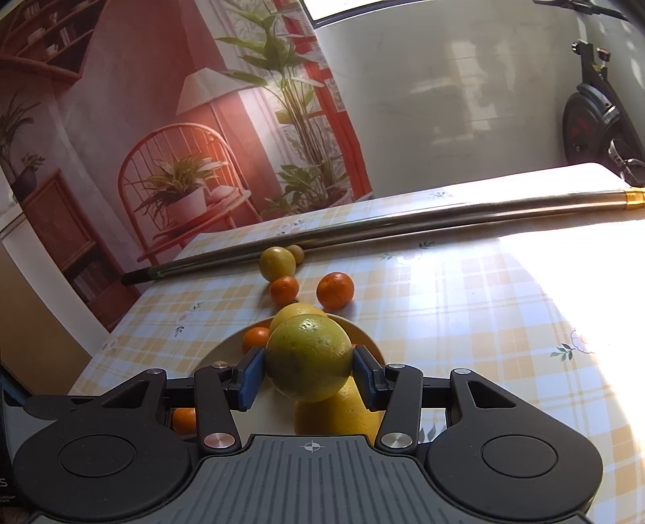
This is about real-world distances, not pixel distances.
I'd like to know the distance between point (450, 210) and point (205, 53).
=> approx. 36.9 inches
Camera-to-point (410, 183) range?
=> approx. 53.6 inches
Checking: how far is point (288, 404) from point (308, 129)?
=> approx. 40.6 inches
Tell which is farther away: point (450, 210) or point (288, 404).
=> point (450, 210)
Camera-to-point (205, 53) range?
=> approx. 29.1 inches
Point (455, 464) closer than point (539, 335)? (yes/no)
=> yes
